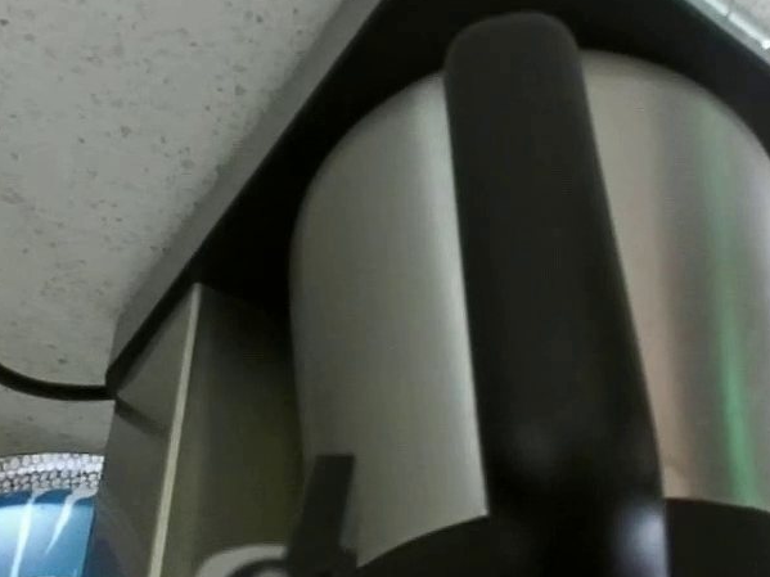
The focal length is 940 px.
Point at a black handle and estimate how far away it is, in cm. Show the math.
Location: (564, 418)
Opposite edges: (470, 335), (629, 312)
Apparent size = sqrt((629 - 470)^2 + (335 - 312)^2) = 161 px
Actual size: about 2.7 cm
Distance = focal length * actual size / apparent size = 940 * 2.7 / 161 = 15.8 cm
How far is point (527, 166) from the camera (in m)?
0.170
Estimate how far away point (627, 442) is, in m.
0.148
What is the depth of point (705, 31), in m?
0.255
